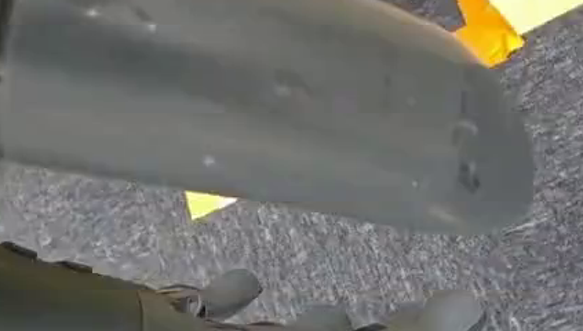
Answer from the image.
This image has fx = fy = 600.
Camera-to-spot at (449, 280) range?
66.9 cm
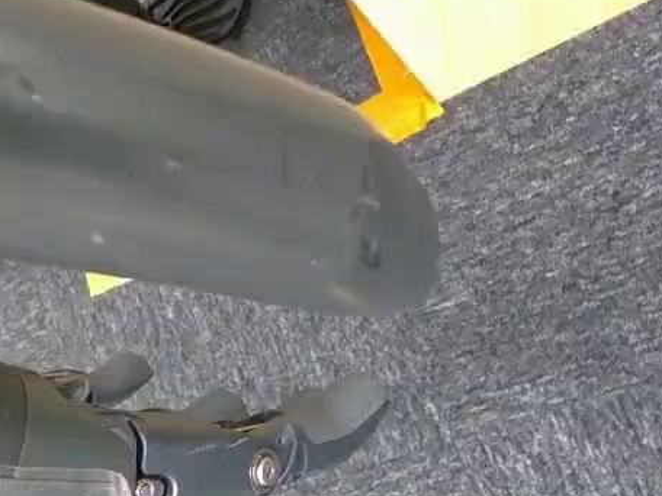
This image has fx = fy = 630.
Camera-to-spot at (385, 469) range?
67.6 cm
